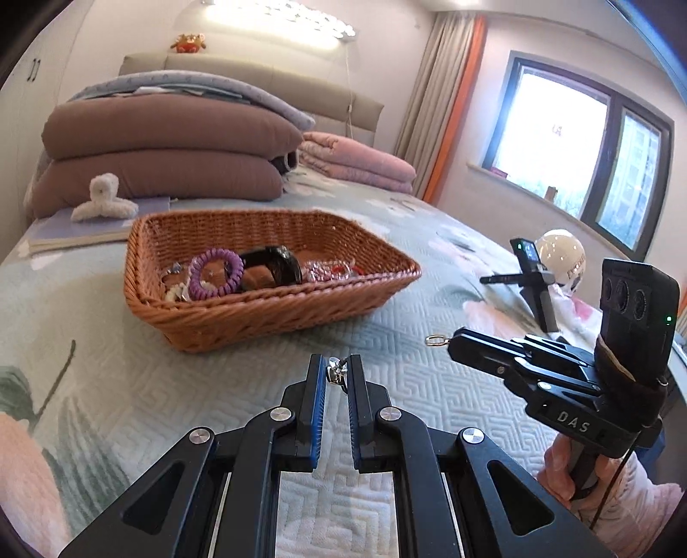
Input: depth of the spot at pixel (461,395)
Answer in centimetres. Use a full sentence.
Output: The camera is separated from the spot at pixel (461,395) by 23 cm.
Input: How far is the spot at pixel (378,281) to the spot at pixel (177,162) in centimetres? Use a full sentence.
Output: Between the spot at pixel (378,281) and the spot at pixel (177,162), the distance is 47 cm.
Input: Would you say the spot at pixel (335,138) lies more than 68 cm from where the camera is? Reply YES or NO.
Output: YES.
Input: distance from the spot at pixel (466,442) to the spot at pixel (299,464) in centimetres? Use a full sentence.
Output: The vector from the spot at pixel (466,442) to the spot at pixel (299,464) has a length of 5 cm.
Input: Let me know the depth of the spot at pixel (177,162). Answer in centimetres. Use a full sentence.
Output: The camera sees the spot at pixel (177,162) at a depth of 41 cm.
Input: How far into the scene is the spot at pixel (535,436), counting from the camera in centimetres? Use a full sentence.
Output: The distance from the camera to the spot at pixel (535,436) is 19 cm.
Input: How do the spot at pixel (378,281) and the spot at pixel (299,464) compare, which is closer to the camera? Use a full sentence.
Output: Of the spot at pixel (378,281) and the spot at pixel (299,464), nearest the camera position is the spot at pixel (299,464).
